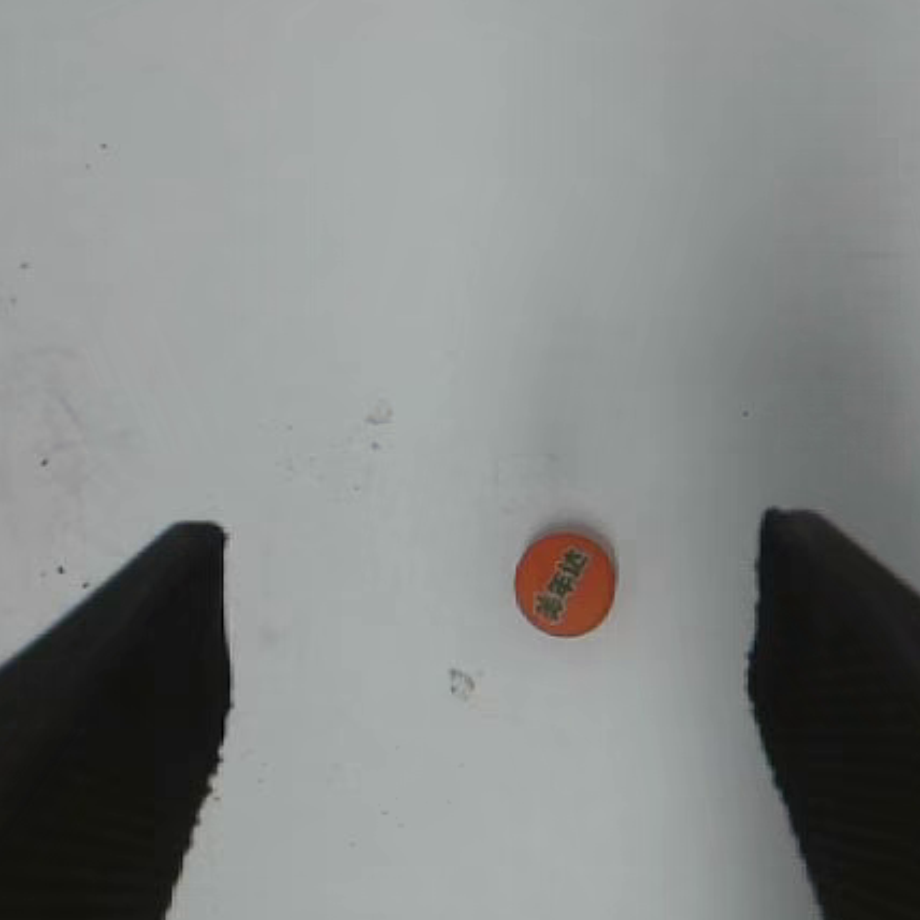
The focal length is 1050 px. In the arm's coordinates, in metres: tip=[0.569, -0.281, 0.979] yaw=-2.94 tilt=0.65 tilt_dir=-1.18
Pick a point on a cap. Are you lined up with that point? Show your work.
Cap: pixel (562, 579)
Where the gripper would land, going straight down: (574, 600)
Error right in the image ≈ -0.003 m
Error up in the image ≈ 0.006 m
Image right, in the arm's axes = (cos(yaw), sin(yaw)) = (cos(-2.94), sin(-2.94)) = (-0.980, -0.200)
Image up, in the arm's axes = (-sin(yaw), cos(yaw)) = (0.200, -0.980)
Move = error right * image right + error up * image up = -0.003 * (-0.980, -0.200) + 0.006 * (0.200, -0.980) = (0.004, -0.005) m
Target = tip + move = (0.569, -0.281) + (0.004, -0.005) = (0.573, -0.286) m
Distance to move = sqrt(0.004^2 + (-0.005)^2) = 0.006 m
Lined up (within 0.02 m)? 0.006 < 0.02, so yes
